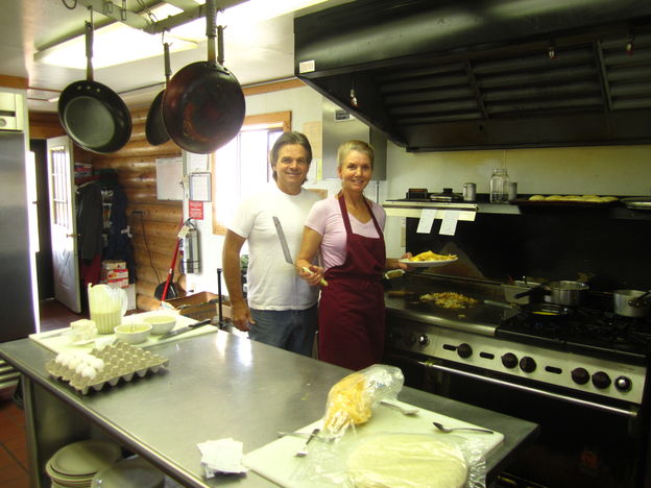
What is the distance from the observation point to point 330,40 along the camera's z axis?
2355mm

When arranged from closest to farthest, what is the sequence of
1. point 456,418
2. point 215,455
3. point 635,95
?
point 215,455 < point 456,418 < point 635,95

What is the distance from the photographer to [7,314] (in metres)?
3.53

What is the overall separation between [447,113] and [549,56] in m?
0.73

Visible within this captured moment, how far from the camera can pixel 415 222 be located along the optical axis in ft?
10.3

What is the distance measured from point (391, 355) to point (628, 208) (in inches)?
48.9

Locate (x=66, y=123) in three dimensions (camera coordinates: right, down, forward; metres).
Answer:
(-1.03, -0.48, 2.03)

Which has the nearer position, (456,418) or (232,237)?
(456,418)

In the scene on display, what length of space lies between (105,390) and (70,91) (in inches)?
48.6

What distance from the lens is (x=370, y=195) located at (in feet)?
11.3

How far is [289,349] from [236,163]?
2575mm

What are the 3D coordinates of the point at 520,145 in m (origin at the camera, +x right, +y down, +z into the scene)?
(1.02, -0.52, 2.67)

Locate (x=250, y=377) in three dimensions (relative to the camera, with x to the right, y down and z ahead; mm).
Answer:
(-235, 422, 1608)

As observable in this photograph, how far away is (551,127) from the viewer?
8.38 feet

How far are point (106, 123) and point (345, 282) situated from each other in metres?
1.23

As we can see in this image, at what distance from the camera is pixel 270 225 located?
7.89ft

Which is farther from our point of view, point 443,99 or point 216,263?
point 216,263

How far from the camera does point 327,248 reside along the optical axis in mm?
2336

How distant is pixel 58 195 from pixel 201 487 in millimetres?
6036

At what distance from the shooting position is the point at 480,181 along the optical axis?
2.92 metres

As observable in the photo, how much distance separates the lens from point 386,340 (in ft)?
8.39

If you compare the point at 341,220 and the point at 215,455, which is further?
the point at 341,220

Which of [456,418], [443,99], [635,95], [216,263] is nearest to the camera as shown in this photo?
[456,418]
